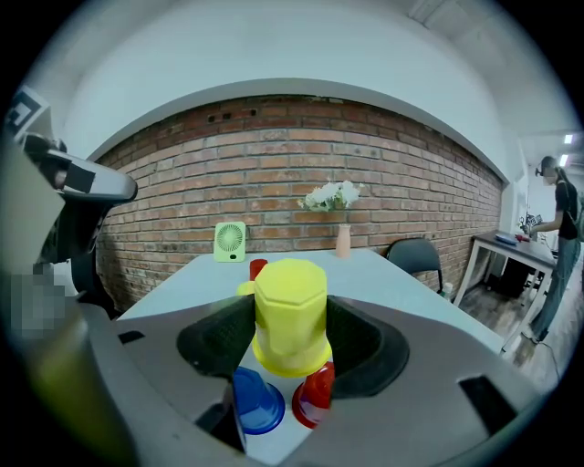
Input: Point <260, 296> is how far from the camera in m? No need to be exact.
Output: around 0.08 m
Input: what depth is point <405, 157> at
Use m. No need to be exact.
Output: around 0.53 m
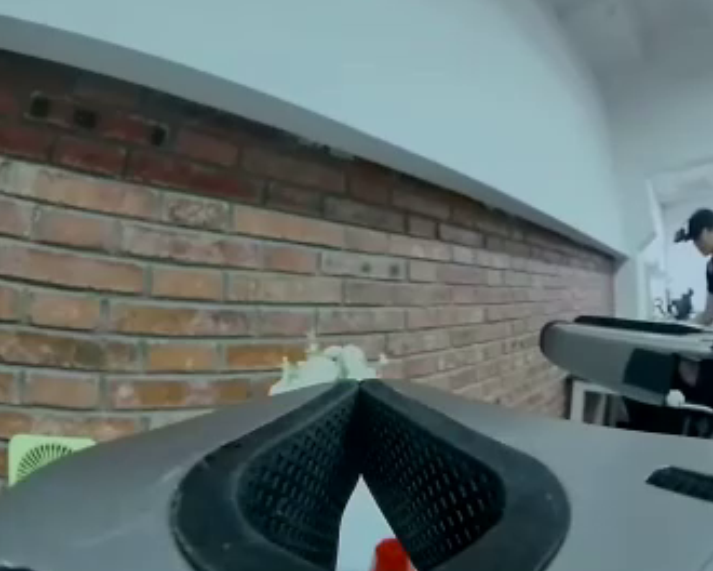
Input: Point <191, 9> is how far from the camera in m? No need to be exact.
Output: around 0.33 m
Input: what depth is point <307, 104> at
Use m. No need to be exact.
Output: around 0.45 m
